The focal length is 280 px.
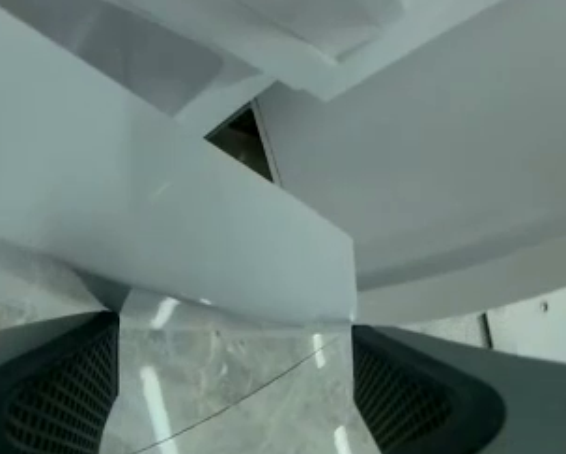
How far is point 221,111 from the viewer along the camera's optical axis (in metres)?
0.20

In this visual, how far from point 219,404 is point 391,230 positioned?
41.6 cm

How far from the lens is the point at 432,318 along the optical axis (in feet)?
1.01

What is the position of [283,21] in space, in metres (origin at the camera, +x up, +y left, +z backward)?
(0.066, -0.002, -0.078)

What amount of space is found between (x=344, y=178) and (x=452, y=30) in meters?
0.24

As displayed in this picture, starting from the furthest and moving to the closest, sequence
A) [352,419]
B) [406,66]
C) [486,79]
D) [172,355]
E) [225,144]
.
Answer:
1. [352,419]
2. [225,144]
3. [172,355]
4. [406,66]
5. [486,79]

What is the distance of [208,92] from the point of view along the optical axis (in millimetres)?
172

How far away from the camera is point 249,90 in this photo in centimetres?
18.0

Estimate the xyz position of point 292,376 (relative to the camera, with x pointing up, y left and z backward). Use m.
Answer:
(-0.347, -0.028, -0.628)

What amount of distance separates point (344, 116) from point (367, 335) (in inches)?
14.04

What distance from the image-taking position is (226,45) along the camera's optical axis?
0.283ft

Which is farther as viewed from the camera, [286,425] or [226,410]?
[286,425]

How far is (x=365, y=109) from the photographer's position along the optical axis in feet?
1.19

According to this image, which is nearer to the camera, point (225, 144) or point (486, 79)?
point (486, 79)

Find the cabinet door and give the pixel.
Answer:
(15, 135)

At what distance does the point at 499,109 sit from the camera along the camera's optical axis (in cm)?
26.4

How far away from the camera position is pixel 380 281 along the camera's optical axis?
36.5cm

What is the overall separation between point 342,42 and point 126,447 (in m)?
0.52
